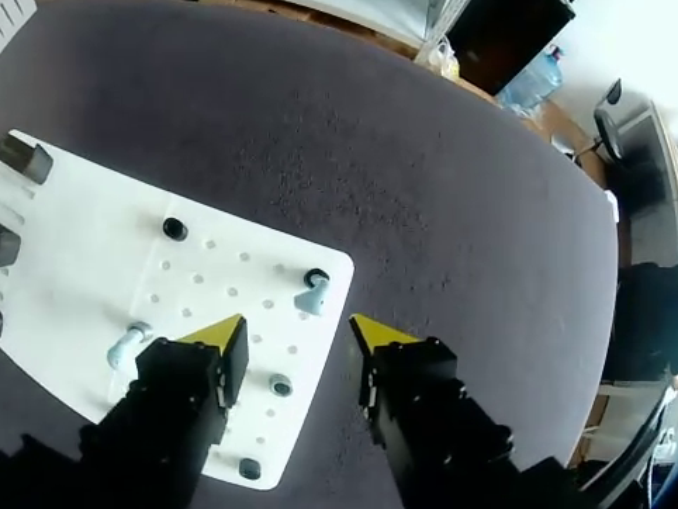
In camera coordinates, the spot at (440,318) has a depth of 19 centimeters.
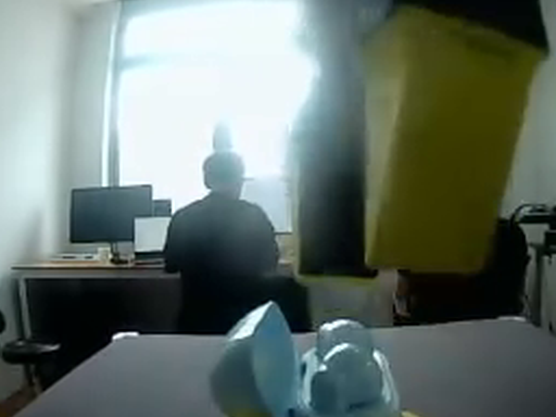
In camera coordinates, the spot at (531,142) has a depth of 275 centimeters.
